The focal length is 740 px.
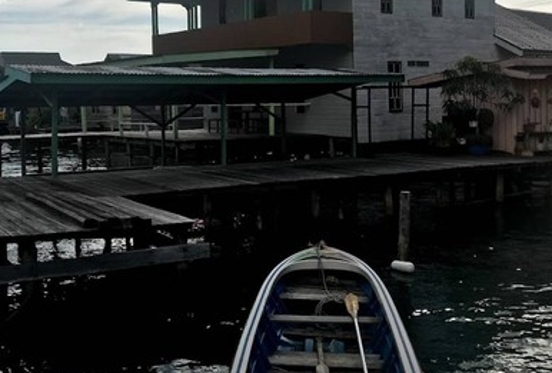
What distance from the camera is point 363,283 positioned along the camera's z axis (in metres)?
13.5

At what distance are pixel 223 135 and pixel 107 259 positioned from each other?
10.0m

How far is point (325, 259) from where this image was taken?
534 inches

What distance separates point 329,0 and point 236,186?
14.4 metres

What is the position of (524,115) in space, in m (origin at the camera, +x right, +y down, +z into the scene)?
(9.22, -2.66, 27.54)

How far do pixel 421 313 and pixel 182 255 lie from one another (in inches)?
199

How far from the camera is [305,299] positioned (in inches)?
503

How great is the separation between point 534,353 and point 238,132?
24.3 metres

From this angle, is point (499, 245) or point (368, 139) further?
point (368, 139)

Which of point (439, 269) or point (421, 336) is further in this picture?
point (439, 269)

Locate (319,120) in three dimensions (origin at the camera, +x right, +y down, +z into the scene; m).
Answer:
(1.82, -2.76, 30.84)

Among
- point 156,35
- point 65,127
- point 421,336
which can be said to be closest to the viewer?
point 421,336

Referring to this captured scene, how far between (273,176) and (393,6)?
13.3 meters

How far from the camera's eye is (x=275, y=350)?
34.6 feet

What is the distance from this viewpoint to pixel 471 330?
44.5 feet

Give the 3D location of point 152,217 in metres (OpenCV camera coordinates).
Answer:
(-2.23, 0.57, 13.23)

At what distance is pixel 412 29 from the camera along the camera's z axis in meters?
30.8

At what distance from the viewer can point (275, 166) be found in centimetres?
2270

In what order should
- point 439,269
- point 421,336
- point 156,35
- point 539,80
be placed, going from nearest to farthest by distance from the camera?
1. point 421,336
2. point 439,269
3. point 539,80
4. point 156,35

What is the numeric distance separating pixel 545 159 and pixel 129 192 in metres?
15.8

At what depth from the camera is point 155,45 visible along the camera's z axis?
126 ft

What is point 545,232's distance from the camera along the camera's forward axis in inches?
878

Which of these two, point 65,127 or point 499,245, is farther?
point 65,127
